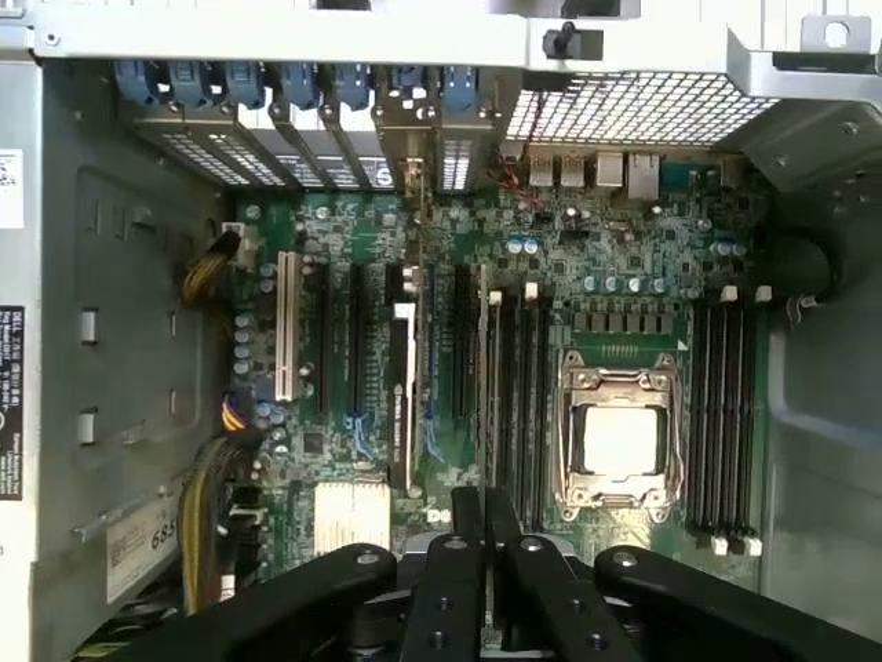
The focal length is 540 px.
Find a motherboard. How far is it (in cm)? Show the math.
Location: (553, 345)
Edge pixels: (233, 363), (764, 374)
Size in the image = √((764 − 233)² + (374 − 363)²) = 531 px
True size ≈ 31.6 cm
Distance from the camera = focal length × true size ÷ size in the image = 540 × 31.6 ÷ 531 = 32.1 cm
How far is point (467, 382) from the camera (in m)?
0.325
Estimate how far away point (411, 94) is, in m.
0.212
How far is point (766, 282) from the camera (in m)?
0.325
